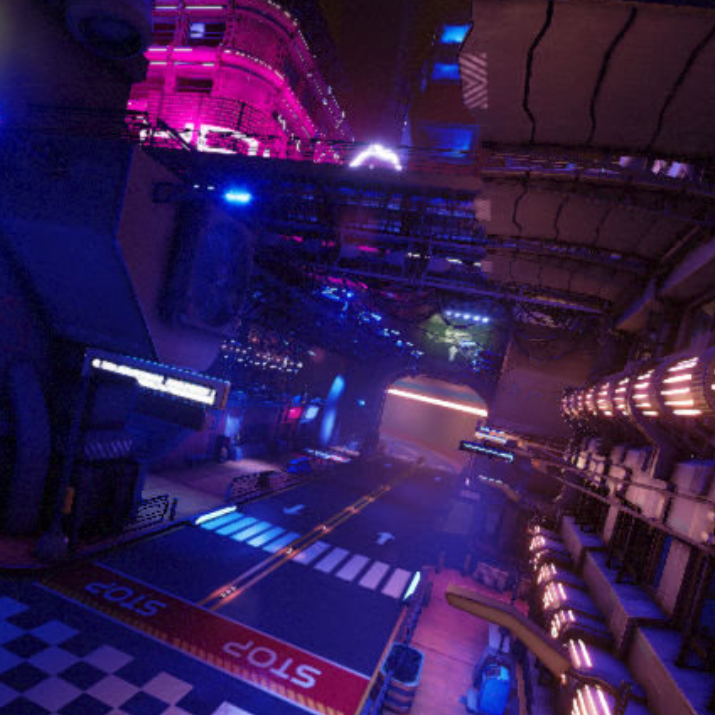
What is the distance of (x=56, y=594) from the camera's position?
584 inches

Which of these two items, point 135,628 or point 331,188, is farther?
point 331,188

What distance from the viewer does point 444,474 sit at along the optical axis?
211 feet

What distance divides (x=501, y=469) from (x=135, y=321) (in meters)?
49.3

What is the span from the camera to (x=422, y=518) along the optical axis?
124 feet

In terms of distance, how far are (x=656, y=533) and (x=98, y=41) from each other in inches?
832

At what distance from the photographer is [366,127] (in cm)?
6826

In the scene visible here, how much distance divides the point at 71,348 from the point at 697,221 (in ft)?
63.4

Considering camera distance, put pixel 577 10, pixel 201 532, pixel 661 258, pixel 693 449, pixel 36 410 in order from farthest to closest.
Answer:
1. pixel 201 532
2. pixel 36 410
3. pixel 661 258
4. pixel 693 449
5. pixel 577 10

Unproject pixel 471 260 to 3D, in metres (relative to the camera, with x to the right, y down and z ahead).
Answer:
(5.82, -4.94, 30.14)

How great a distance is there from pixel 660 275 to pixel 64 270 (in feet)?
55.7

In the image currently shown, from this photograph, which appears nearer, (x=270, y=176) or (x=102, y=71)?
(x=102, y=71)

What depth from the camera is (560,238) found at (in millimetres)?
14157

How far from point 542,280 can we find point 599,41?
12.0 meters

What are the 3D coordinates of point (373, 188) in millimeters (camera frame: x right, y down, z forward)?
(651, -8987, 30590)

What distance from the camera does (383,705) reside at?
13.1 m

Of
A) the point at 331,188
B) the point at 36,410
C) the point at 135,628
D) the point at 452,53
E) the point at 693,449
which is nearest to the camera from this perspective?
the point at 693,449

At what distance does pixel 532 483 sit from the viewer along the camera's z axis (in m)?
34.4

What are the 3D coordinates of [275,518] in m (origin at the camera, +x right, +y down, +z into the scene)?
(-4.60, 8.97, 28.69)

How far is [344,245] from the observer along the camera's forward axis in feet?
103

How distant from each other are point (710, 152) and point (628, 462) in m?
6.24

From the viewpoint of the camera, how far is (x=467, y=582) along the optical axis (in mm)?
25651

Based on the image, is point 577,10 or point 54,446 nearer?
point 577,10
